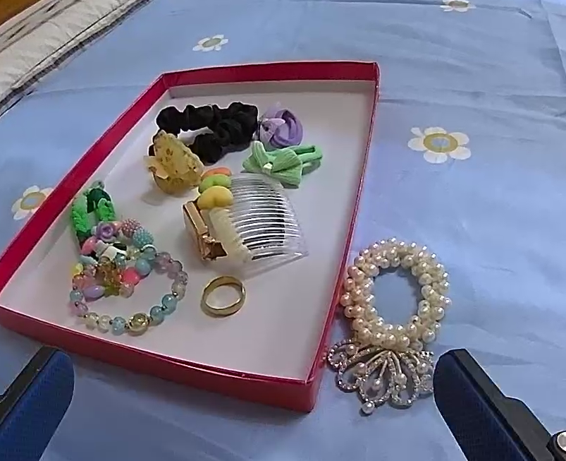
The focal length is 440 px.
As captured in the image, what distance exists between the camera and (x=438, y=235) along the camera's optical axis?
0.234 m

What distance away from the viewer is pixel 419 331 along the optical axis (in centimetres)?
18.4

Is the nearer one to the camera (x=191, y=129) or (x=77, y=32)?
(x=191, y=129)

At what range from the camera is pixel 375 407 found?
0.171 meters

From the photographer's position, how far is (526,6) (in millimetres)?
437

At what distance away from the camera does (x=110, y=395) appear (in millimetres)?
189

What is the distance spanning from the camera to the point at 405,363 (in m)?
0.179

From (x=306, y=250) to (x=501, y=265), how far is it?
109 millimetres

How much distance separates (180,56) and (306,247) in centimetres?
36.3

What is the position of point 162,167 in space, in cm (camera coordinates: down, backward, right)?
(-4.3, -28.6, -8.2)

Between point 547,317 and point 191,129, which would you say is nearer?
point 547,317

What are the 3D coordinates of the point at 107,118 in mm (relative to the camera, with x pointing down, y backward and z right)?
(-117, -416, -182)

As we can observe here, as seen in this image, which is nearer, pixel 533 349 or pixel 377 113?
pixel 533 349

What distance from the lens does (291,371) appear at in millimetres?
191

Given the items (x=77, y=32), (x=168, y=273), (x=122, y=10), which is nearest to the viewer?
(x=168, y=273)

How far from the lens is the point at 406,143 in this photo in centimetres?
30.0

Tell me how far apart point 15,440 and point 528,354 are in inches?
7.76

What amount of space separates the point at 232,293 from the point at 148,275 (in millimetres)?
55

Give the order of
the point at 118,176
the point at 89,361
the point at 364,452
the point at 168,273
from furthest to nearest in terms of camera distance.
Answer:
the point at 118,176
the point at 168,273
the point at 89,361
the point at 364,452

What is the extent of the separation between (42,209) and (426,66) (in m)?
0.350

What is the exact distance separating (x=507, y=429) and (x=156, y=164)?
0.261 m

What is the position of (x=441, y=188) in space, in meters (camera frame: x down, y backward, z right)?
(-0.026, -0.261, 0.101)

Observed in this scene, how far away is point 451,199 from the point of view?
25.2 cm
